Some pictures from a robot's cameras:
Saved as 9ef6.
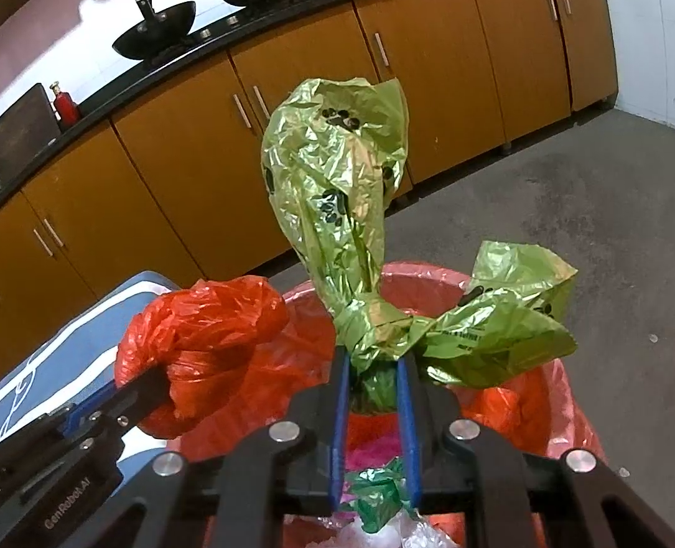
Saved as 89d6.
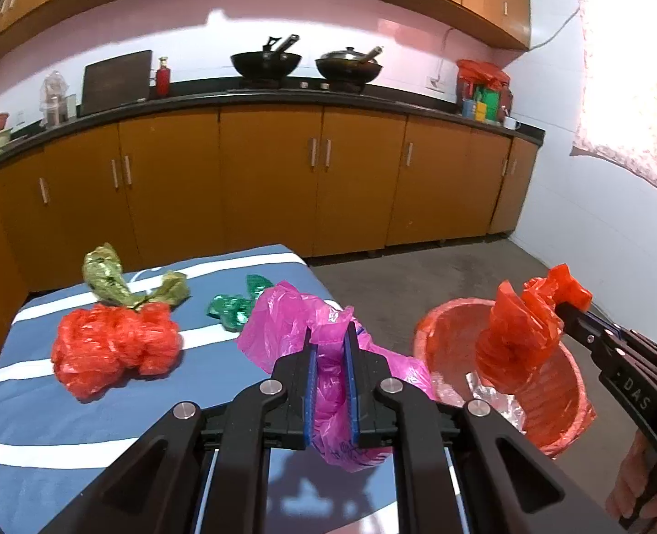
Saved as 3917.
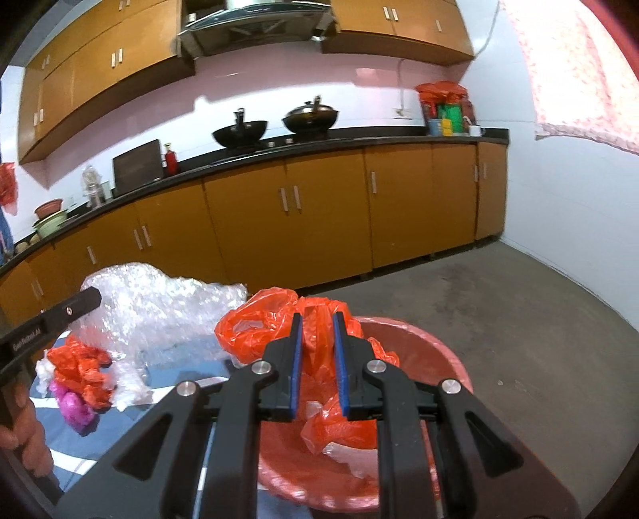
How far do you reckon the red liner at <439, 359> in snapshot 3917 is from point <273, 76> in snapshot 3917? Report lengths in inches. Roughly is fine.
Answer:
Roughly 68 in.
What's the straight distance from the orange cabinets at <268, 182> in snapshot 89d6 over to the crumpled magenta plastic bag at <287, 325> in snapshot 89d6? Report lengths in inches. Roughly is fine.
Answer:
Around 38 in, point to point.
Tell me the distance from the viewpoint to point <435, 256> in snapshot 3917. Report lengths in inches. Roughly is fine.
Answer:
It's 58 in away.
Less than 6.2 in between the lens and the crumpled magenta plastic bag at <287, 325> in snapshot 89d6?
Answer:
yep
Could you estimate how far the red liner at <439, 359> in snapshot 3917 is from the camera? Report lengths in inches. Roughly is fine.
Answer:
Looks like 11 in.
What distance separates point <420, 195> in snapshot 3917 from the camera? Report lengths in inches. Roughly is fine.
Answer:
Estimated at 47 in.
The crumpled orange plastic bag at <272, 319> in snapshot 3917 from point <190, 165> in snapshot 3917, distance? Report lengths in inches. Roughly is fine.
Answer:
Best guess: 64 in.
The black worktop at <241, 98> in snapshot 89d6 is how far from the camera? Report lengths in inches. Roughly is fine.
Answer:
Roughly 31 in from the viewpoint.
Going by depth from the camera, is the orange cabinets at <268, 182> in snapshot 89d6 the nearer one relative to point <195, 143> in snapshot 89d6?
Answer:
nope
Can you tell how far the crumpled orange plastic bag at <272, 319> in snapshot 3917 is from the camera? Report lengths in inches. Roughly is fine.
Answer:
Maybe 5 in.
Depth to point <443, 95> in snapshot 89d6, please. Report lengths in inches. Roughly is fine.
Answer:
Estimated at 62 in.
